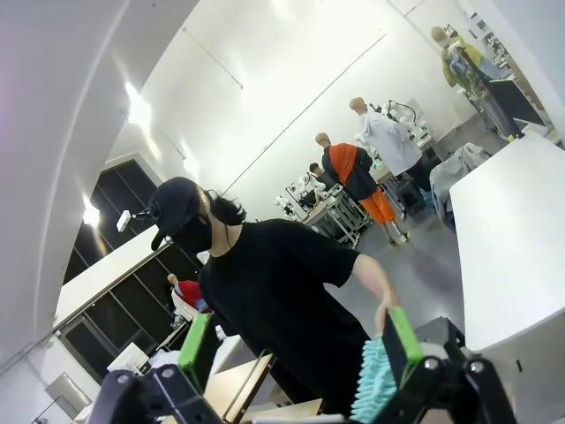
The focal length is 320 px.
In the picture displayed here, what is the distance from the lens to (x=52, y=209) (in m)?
2.03

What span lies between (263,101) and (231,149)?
1.12m

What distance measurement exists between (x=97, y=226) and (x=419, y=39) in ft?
23.83

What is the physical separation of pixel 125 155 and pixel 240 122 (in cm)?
306.7

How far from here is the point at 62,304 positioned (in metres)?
4.75

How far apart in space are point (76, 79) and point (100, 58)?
176 mm

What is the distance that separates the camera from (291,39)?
4922 mm

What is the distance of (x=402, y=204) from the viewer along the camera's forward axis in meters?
4.42

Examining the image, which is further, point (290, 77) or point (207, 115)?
point (207, 115)

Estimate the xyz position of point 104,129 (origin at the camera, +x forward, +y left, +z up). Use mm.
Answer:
(1932, 1252, 638)

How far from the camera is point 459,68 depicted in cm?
264.1

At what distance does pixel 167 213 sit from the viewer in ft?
2.71

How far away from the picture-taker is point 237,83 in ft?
17.80

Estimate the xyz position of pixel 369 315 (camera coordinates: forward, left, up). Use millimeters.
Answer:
(2941, -850, -935)

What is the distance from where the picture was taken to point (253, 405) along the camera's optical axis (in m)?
2.98

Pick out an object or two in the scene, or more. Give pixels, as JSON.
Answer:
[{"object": "duster", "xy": [371, 381]}]

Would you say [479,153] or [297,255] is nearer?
[297,255]

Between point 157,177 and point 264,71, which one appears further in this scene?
point 157,177
